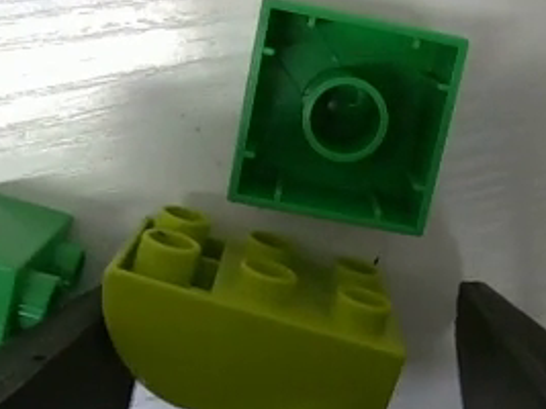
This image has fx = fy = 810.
**For a two-finger grasp, how wide is the green square lego at [352, 95] in mm?**
Probably around 31 millimetres.

**At what distance from the camera does the green square lego at [352, 95] appear in mm?**
The green square lego at [352, 95] sits about 128 millimetres away.

